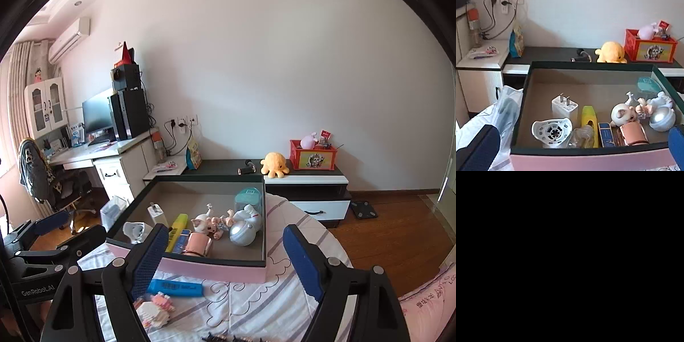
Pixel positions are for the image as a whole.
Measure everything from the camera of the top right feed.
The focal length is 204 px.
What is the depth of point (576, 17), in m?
1.358
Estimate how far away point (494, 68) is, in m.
1.047
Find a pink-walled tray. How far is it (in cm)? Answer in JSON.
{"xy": [587, 162], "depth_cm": 23.7}
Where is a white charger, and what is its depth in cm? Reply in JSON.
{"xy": [564, 106], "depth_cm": 30.5}
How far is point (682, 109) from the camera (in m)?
0.323
